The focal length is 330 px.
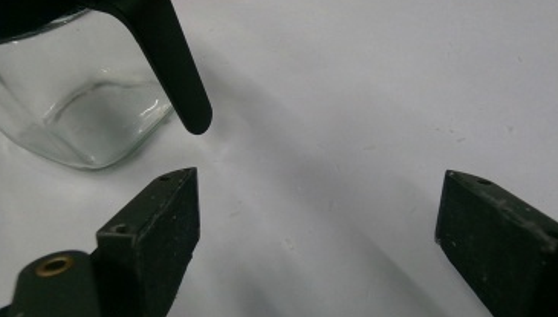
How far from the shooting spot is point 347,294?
0.377 feet

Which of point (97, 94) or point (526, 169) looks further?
point (97, 94)

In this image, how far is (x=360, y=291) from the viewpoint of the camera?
0.115m

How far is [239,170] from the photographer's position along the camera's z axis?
0.153m

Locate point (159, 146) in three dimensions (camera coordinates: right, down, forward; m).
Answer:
(-0.059, -0.006, 0.165)

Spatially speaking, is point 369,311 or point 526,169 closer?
point 369,311

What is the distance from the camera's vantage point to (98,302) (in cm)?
5.1

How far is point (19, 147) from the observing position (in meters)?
0.169

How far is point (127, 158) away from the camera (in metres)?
0.161

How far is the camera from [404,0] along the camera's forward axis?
25.1 centimetres

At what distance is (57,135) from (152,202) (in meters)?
0.131

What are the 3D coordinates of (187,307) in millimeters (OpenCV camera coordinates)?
(-32, 52, 116)

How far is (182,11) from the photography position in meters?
0.254

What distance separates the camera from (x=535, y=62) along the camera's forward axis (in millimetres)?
192

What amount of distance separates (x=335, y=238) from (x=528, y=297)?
2.79 inches

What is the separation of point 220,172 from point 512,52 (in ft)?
0.622

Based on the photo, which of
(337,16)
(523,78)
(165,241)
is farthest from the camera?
(337,16)

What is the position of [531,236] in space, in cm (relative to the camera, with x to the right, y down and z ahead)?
(4.9, 1.5, 6.2)

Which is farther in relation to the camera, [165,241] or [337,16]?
[337,16]

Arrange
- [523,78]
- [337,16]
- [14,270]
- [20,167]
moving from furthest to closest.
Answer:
[337,16]
[523,78]
[20,167]
[14,270]

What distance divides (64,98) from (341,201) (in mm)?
163

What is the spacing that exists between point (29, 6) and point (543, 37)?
0.268 metres

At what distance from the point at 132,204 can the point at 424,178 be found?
0.387ft
